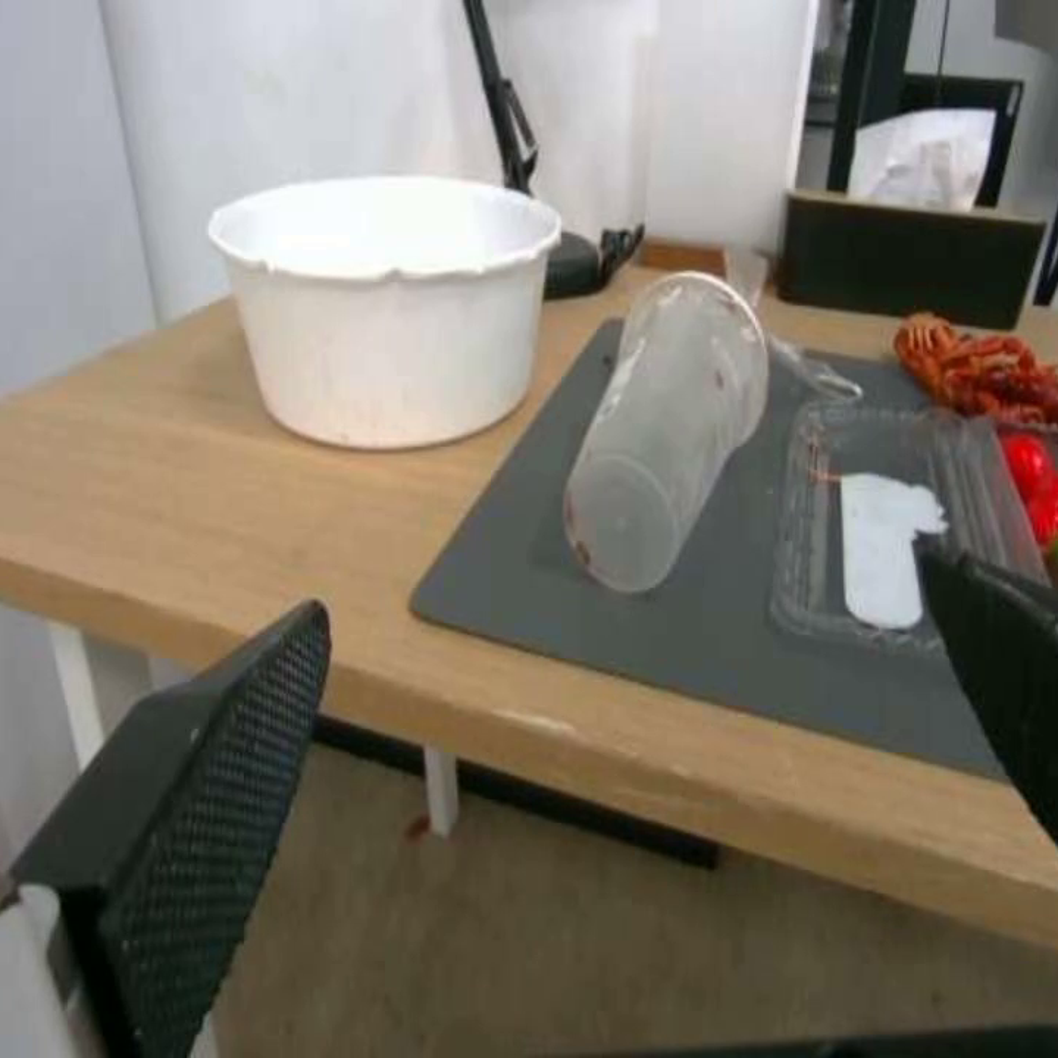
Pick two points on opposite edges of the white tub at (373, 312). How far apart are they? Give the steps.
True size ≈ 17.9 cm
Edge pixels: (240, 312), (538, 312)
Size in pixels = 538 - 240 = 298 px
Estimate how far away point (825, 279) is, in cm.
70.5
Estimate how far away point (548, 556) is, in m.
0.362
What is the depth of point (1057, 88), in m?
2.278
